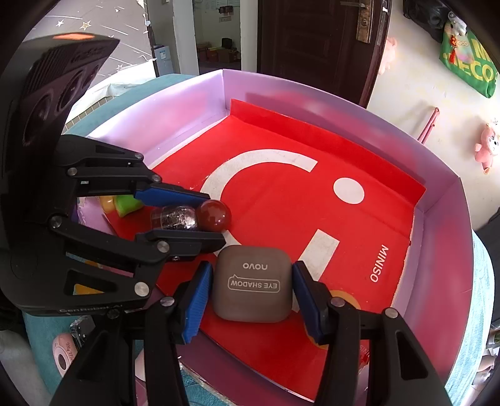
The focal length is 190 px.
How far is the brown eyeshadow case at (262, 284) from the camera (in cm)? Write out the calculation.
Real size ~ 4.5 cm
Edge pixels: (213, 281), (292, 287)
Size in pixels = sqrt((292 - 213)**2 + (287 - 281)**2) = 79 px
Distance from the camera = focal length * real size / size in pixels = 190 * 4.5 / 79 = 10.8 cm
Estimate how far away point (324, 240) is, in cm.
13.8
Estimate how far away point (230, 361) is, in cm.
9.3
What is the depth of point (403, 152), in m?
0.132
